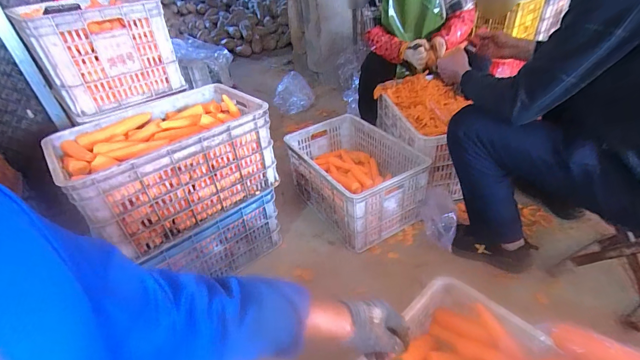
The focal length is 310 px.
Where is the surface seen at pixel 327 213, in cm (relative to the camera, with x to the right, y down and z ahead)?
(2.8, 13.2, 123.9)

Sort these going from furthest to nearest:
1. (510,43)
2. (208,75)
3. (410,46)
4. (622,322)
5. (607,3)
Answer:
(208,75)
(410,46)
(510,43)
(622,322)
(607,3)

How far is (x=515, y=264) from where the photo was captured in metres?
0.995

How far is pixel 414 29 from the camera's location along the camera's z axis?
145.3 cm

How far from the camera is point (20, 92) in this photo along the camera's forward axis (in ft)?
4.322

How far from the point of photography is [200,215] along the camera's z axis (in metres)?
0.898

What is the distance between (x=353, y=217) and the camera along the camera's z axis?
1038 millimetres

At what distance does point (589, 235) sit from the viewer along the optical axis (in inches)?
43.43

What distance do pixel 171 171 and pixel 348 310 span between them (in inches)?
22.73

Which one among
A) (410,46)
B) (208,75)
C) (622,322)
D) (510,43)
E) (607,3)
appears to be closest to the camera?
(607,3)

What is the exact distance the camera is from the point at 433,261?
106.4cm

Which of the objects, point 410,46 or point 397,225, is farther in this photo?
point 410,46

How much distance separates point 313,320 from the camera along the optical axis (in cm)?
45.0

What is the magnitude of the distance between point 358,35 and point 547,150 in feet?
5.473

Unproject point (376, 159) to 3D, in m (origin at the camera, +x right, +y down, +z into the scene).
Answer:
(0.252, -0.093, 1.386)

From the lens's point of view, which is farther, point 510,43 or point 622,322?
point 510,43

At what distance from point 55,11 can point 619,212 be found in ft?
4.995

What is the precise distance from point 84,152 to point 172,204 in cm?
27.1

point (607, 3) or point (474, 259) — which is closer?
point (607, 3)

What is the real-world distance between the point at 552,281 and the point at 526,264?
11.1 centimetres

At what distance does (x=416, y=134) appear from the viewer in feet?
3.896

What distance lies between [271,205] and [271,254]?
0.678ft

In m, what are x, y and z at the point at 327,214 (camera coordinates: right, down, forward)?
(0.028, 0.136, 1.241)
